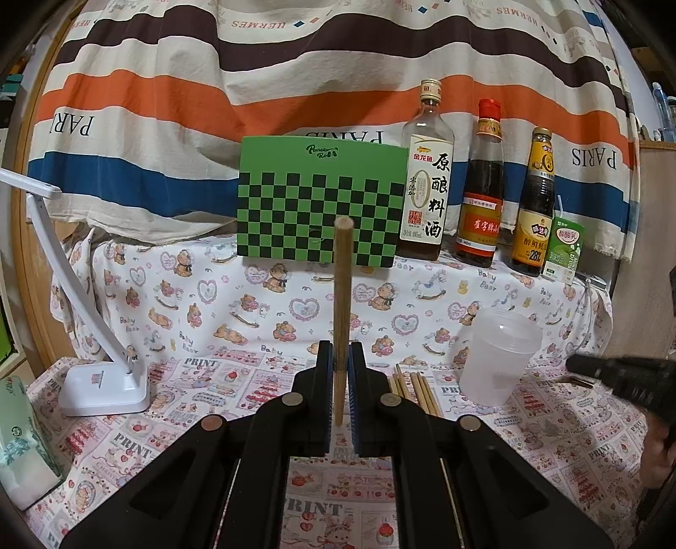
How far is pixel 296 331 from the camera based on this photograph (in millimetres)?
327

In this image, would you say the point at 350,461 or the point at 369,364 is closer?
the point at 350,461

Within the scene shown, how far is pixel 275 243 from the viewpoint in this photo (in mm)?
269

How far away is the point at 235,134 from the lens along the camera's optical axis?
0.929 feet

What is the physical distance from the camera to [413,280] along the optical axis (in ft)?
1.01

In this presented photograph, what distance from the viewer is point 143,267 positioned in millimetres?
298

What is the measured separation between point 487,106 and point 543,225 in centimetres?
19.7

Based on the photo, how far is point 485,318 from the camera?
11.04 inches

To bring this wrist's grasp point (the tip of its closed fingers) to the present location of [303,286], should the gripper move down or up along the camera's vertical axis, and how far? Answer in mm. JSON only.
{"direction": "up", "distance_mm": 29}

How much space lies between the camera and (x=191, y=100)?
233 mm

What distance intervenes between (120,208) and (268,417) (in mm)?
361

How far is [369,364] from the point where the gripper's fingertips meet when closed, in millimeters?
234

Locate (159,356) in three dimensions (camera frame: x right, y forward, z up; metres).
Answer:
(-0.294, 0.345, -0.124)

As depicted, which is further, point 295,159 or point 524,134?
point 524,134

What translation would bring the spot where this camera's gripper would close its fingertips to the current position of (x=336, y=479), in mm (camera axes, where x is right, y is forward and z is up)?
(0, 41, -130)

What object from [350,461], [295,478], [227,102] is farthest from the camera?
[227,102]

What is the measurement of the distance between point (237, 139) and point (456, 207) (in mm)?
321

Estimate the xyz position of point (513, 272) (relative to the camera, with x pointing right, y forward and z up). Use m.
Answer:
(0.272, 0.331, 0.015)

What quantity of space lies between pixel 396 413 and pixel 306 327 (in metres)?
0.26

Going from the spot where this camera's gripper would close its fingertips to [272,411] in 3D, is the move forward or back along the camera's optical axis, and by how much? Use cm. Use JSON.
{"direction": "back", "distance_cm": 6.4}

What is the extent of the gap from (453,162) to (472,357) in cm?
26.5

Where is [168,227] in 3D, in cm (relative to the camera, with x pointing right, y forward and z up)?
(-23.3, 30.0, 7.5)

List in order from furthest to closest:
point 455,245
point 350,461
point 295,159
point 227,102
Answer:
point 455,245, point 227,102, point 295,159, point 350,461

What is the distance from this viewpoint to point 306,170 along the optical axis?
241 millimetres

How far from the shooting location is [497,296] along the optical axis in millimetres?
318

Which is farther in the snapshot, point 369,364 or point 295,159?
point 369,364
